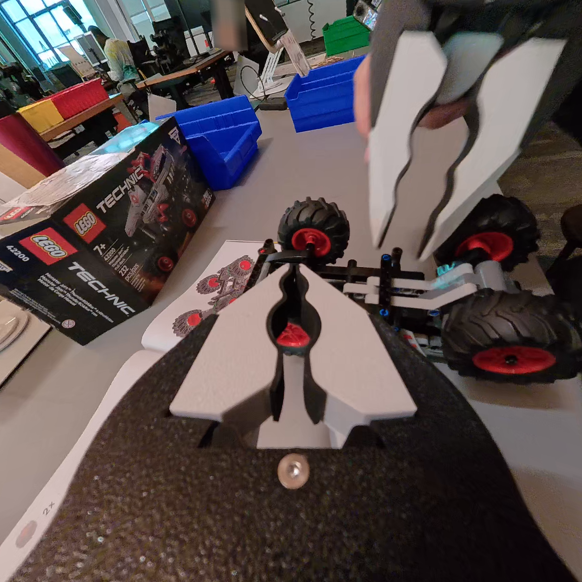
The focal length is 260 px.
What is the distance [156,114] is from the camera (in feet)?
9.305

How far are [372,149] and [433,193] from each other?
0.857 ft

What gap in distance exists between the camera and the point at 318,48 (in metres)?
4.954

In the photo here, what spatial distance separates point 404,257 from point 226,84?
13.818ft

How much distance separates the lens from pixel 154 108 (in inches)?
110.35

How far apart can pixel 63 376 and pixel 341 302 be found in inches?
14.00

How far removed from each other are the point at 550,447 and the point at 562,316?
0.114 m

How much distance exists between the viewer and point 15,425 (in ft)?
0.890

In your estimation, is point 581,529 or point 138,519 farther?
point 581,529

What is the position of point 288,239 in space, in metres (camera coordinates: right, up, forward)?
(-0.001, 0.038, 0.190)

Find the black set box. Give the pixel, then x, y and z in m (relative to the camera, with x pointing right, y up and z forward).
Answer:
(98, 253), at (-0.205, 0.040, 0.280)

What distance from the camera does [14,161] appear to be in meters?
0.332

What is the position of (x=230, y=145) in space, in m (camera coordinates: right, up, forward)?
(-0.146, 0.353, 0.635)

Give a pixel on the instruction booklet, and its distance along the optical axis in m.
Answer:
(165, 333), 0.281 m

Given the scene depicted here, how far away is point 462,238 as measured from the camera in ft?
0.588

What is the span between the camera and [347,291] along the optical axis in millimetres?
173

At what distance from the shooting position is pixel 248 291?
4.35 inches

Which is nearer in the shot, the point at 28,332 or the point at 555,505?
the point at 555,505

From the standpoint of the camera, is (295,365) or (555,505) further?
(295,365)
